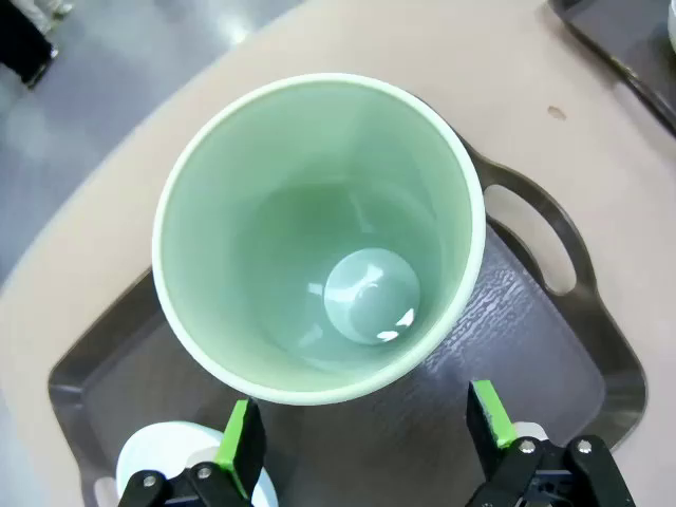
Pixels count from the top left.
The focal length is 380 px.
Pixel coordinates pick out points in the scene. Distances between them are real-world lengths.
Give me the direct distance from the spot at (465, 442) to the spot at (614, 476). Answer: 16.0cm
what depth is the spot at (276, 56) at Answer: 28.7cm
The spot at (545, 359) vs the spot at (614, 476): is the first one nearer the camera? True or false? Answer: false
